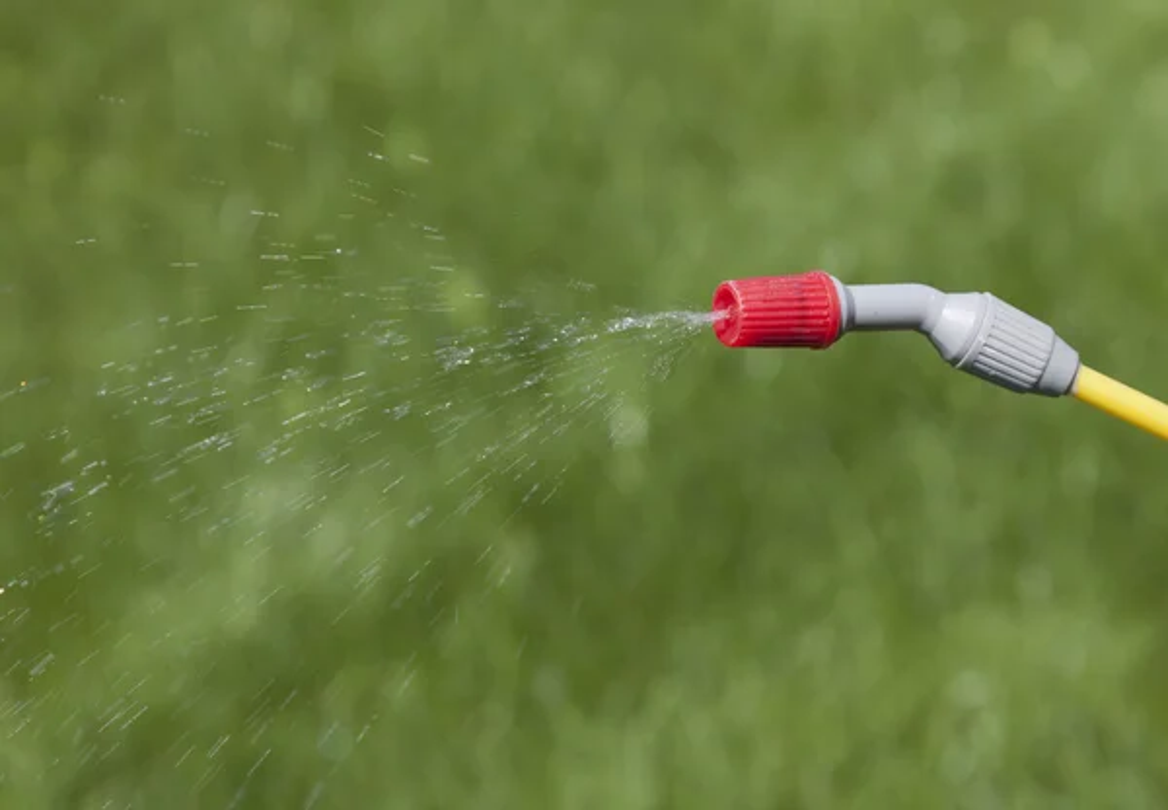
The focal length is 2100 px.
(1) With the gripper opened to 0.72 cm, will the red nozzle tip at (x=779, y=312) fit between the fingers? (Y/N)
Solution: N
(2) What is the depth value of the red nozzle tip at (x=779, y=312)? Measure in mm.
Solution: 536
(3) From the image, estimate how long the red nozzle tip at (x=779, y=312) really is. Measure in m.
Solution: 0.032
